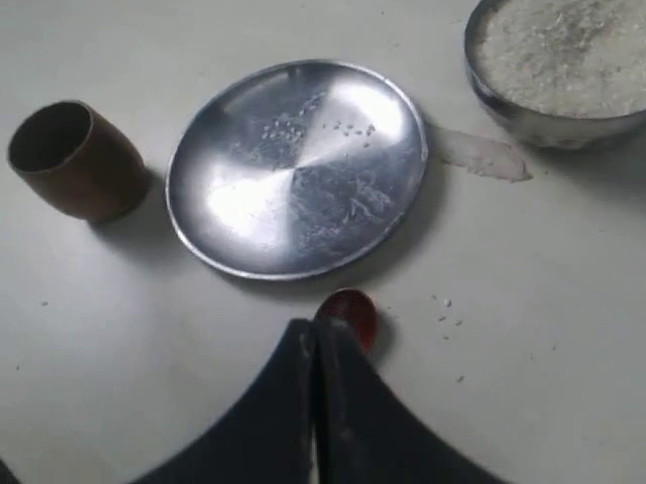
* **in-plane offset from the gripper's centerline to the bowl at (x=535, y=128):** Right: 5.1 inches and up: 0.8 inches
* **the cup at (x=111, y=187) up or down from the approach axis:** Down
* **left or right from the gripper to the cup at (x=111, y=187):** Left
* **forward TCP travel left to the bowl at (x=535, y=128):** 7.6 inches
